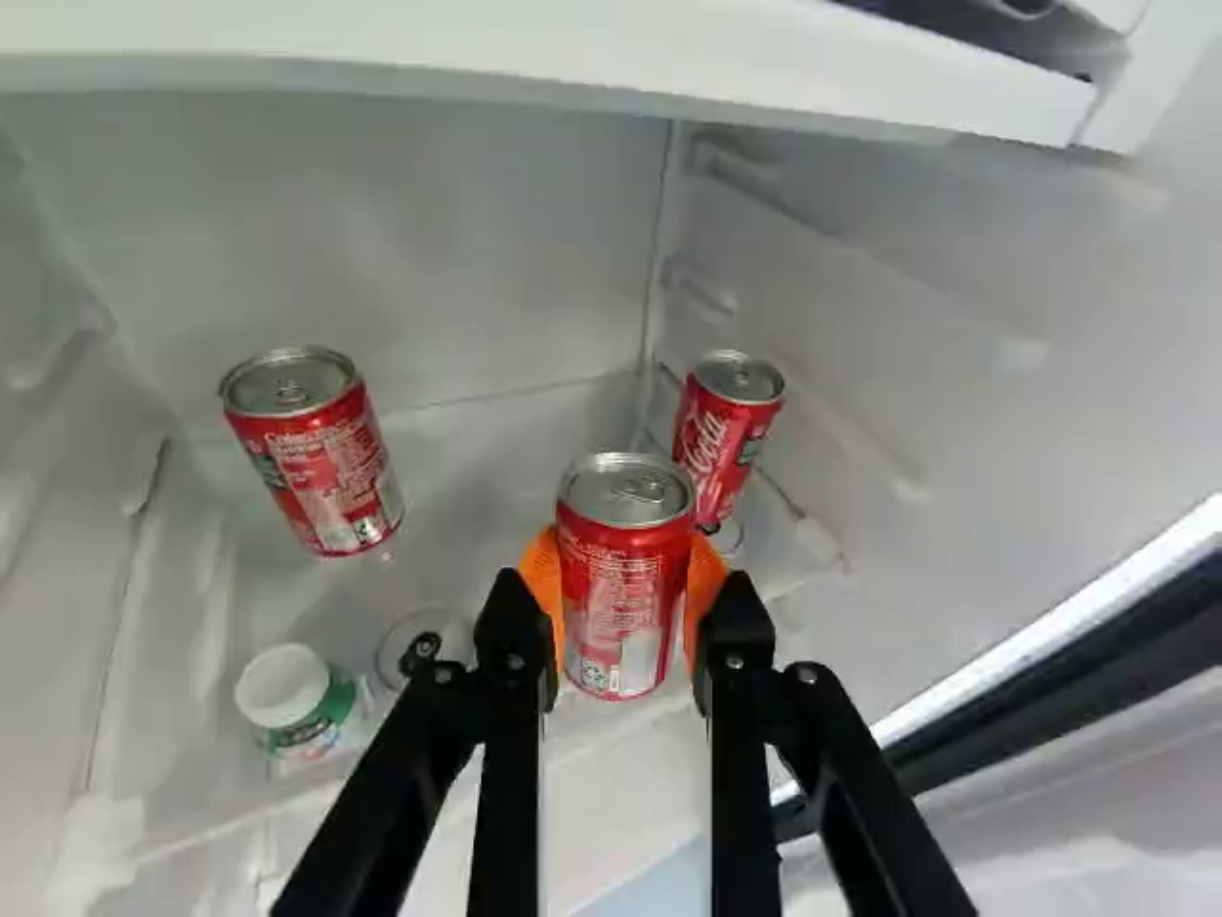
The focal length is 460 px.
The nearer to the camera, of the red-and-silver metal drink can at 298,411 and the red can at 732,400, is the red-and-silver metal drink can.
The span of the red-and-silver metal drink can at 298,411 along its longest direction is 11cm.
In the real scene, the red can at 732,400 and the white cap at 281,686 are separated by 28cm, point to point.
